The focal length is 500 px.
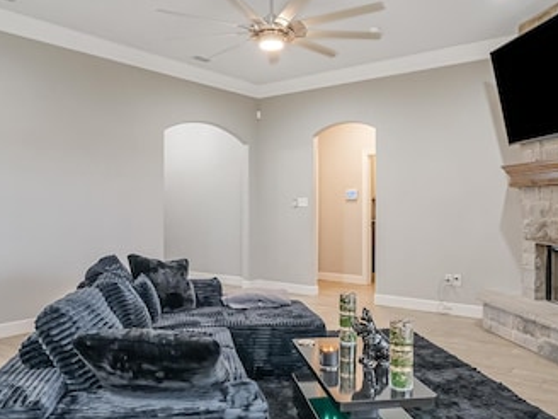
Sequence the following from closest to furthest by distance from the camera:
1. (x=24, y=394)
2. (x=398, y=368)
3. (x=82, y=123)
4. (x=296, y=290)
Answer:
1. (x=24, y=394)
2. (x=398, y=368)
3. (x=82, y=123)
4. (x=296, y=290)

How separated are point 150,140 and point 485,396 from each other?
14.5ft

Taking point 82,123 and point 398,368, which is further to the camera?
point 82,123

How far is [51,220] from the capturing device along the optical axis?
504 centimetres

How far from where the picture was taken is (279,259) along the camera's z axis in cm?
729

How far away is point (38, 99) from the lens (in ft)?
16.2

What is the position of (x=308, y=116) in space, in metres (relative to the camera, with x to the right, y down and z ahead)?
(0.41, -1.29, 6.97)

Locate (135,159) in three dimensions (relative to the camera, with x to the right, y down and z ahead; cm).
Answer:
(-166, -58, 581)

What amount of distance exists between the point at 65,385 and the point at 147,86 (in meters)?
4.62

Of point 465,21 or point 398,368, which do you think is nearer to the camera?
point 398,368

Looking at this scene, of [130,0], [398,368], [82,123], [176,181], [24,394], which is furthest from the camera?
[176,181]

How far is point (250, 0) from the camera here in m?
4.26

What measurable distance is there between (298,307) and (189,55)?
11.1 ft

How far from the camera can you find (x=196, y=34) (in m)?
5.14

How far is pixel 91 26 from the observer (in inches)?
196

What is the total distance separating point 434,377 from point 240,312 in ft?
4.97

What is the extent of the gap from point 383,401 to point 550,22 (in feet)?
11.5

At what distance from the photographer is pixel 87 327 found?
203 cm

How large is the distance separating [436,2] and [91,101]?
360cm

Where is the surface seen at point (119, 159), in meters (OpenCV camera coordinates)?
(-1.78, -0.57, 5.65)

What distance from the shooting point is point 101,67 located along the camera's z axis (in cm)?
546

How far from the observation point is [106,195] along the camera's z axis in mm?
5516

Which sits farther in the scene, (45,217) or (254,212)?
(254,212)
